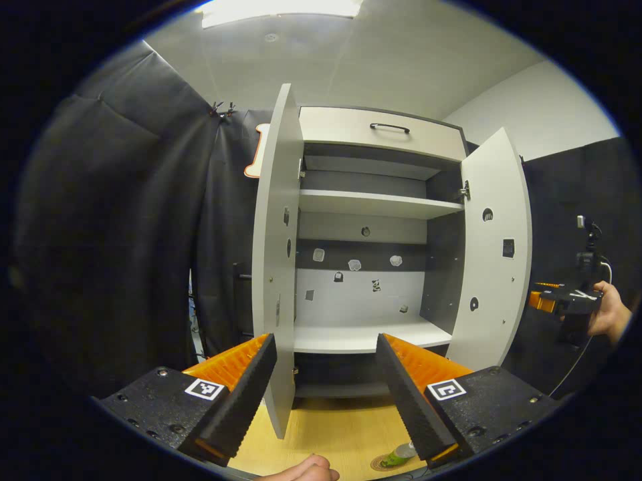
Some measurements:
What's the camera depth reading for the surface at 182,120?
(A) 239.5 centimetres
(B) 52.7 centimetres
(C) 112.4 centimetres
B
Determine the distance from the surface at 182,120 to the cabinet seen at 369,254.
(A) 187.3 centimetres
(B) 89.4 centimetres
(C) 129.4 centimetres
B
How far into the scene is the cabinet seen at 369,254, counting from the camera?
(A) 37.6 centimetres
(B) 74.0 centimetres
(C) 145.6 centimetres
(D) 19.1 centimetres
B
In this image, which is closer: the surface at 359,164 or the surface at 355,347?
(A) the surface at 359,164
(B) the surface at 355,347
B
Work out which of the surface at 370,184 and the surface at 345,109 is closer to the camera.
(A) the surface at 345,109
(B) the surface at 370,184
A
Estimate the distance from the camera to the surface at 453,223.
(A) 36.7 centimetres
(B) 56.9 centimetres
B
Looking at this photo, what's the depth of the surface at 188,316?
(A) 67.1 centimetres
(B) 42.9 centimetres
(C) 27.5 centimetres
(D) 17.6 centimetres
A
